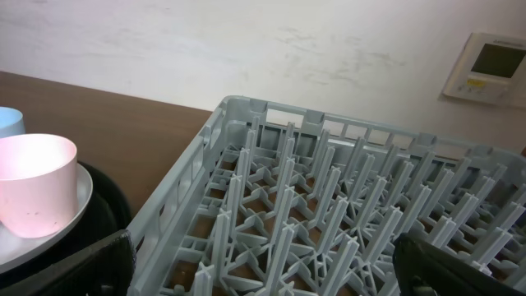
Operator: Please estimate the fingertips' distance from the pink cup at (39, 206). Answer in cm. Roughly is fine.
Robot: 25 cm.
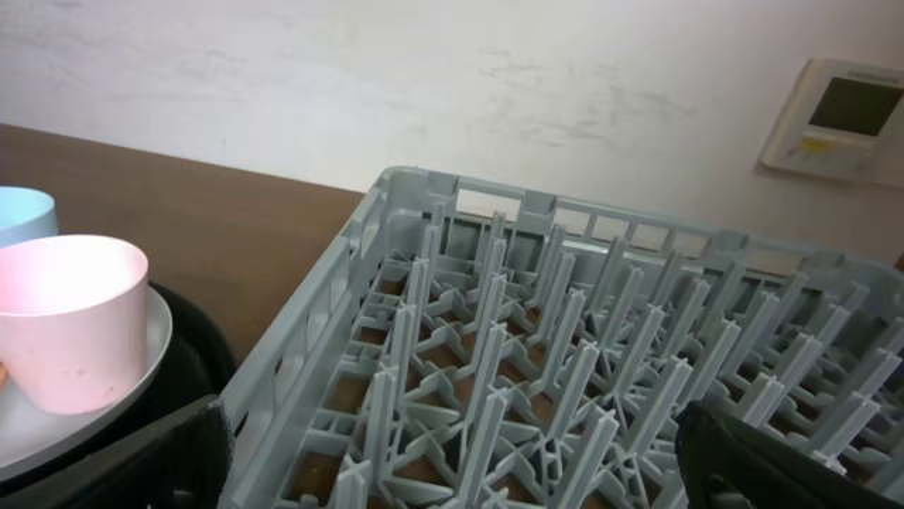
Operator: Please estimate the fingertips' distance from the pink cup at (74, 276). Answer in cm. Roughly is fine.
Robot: 29 cm.
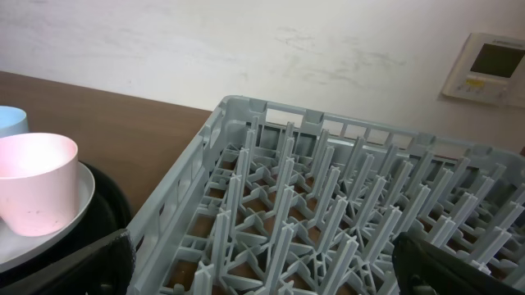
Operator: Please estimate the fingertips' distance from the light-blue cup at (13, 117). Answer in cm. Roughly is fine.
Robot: 34 cm.
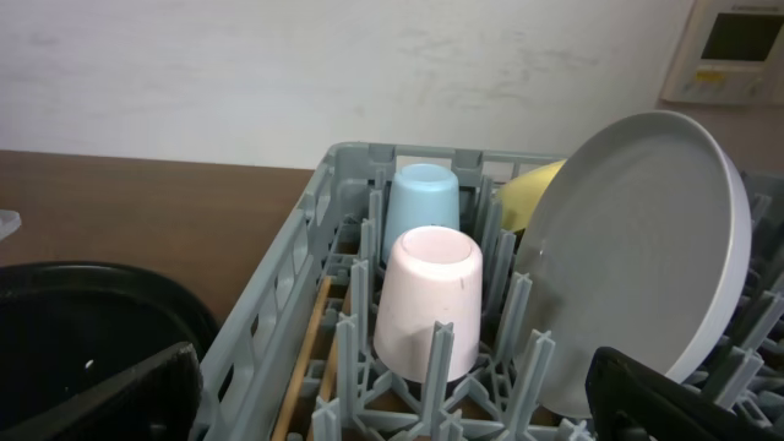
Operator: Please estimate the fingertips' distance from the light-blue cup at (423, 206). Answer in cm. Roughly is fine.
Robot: 24 cm.
